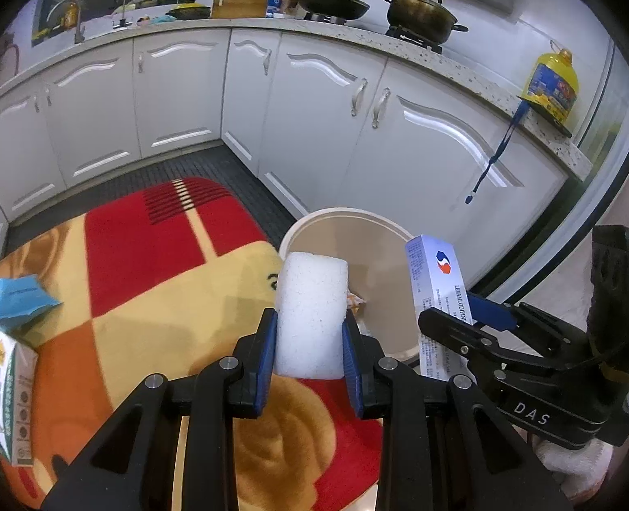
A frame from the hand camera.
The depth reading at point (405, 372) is 0.073m.
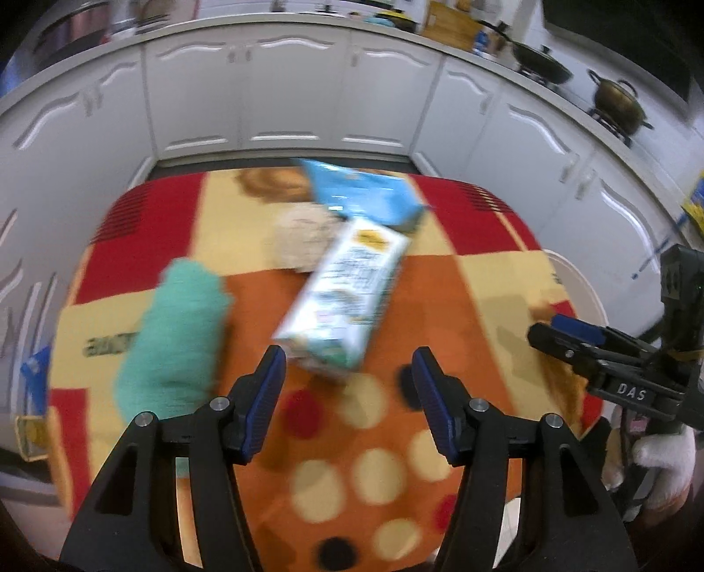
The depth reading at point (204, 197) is 0.255m.
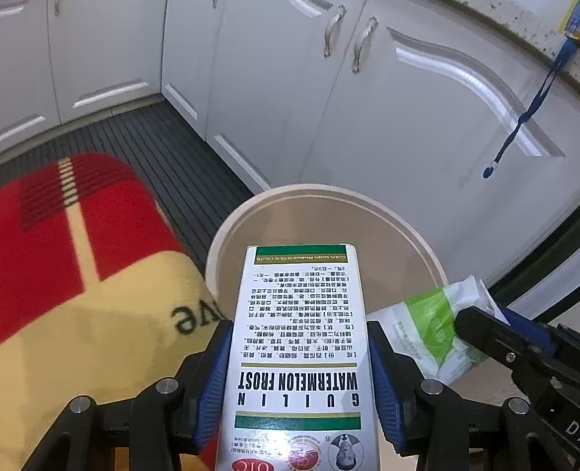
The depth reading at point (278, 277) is 0.125m.
